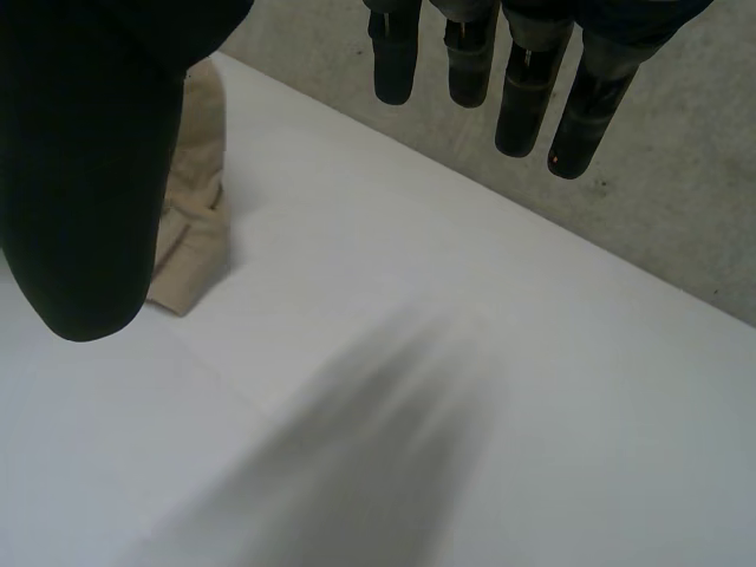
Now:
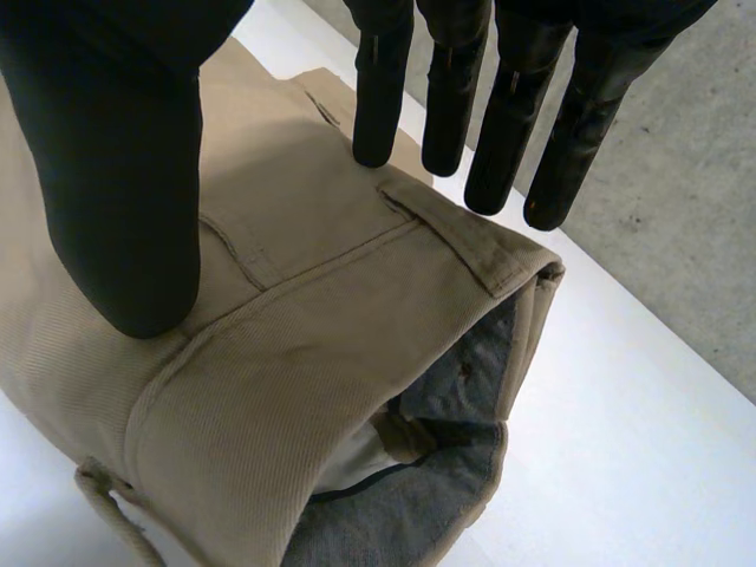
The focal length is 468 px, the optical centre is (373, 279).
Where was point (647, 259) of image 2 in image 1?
[624, 219]
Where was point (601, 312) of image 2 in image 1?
[590, 289]
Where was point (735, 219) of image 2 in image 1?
[697, 159]
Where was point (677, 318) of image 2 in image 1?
[669, 269]
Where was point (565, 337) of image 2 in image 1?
[556, 332]
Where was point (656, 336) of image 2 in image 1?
[652, 295]
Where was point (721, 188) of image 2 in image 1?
[675, 133]
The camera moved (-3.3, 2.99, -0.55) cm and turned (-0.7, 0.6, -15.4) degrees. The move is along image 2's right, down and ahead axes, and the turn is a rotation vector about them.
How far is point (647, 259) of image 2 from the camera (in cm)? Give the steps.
In image 1: (624, 219)
Lens distortion: small
Corrected for the turn = (624, 219) rotated by (0.7, -0.6, 15.4) degrees = (626, 281)
Disparity in y = 281 − 259 = 22 px
Pixels from centre = 281 − 279 = 2 px
Depth = (focal length × move down − pixels from centre × move ahead) ÷ disparity = (468 × 2.99 − 2 × (-0.55)) ÷ 22 = (1399.32 − (-1.1)) ÷ 22 = 1400.42 ÷ 22 = 63.7 cm
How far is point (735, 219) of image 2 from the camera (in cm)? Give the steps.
In image 1: (697, 159)
Lens distortion: small
Corrected for the turn = (697, 159) rotated by (0.7, -0.6, 15.4) degrees = (711, 243)
Disparity in x = 711 − 735 = -24 px
Pixels from centre = 711 − 373 = 338 px
Depth = (focal length × move right − pixels from centre × move ahead) ÷ disparity = (468 × (-3.3) − 338 × (-0.55)) ÷ (-24) = (-1544.4 − (-185.9)) ÷ (-24) = -1358.5 ÷ (-24) = 56.6 cm
